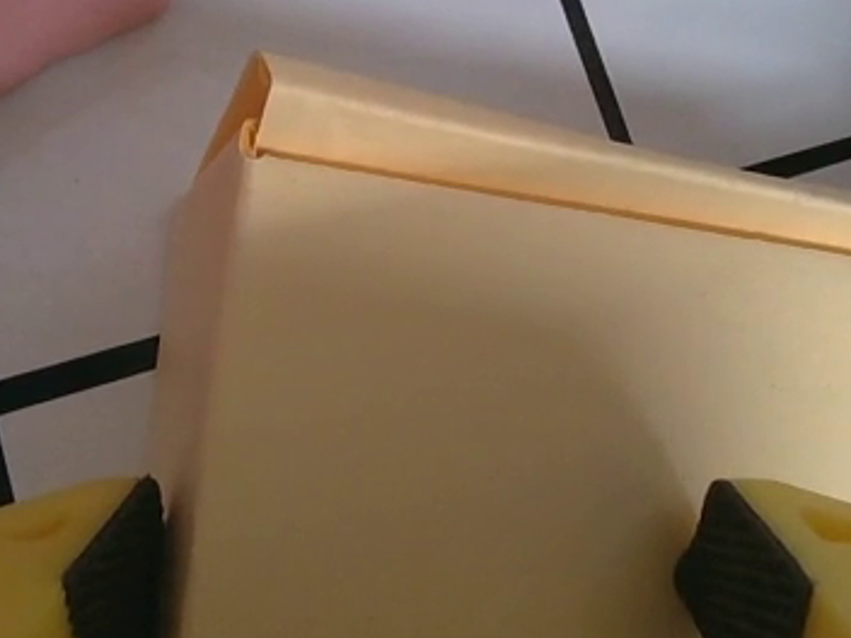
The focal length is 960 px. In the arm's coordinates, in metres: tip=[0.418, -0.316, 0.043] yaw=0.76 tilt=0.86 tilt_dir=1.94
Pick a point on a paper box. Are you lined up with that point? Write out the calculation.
Paper box: pixel (475, 346)
Going straight down, the gripper lands at: (440, 525)
Offset right in the image ≈ -0.001 m
Offset up in the image ≈ 0.016 m
Image right, in the arm's axes = (cos(yaw), sin(yaw)) = (cos(0.76), sin(0.76)) = (0.725, 0.689)
Image up, in the arm's axes = (-sin(yaw), cos(yaw)) = (-0.689, 0.725)
Move = offset right × image right + offset up × image up = -0.001 × (0.725, 0.689) + 0.016 × (-0.689, 0.725) = (-0.012, 0.011) m
Goal = tip + move = (0.418, -0.316) + (-0.012, 0.011) = (0.406, -0.305) m
Distance to move = √((-0.012)² + 0.011²) = 0.016 m
Lined up (within 0.02 m)? 0.016 < 0.02, so yes
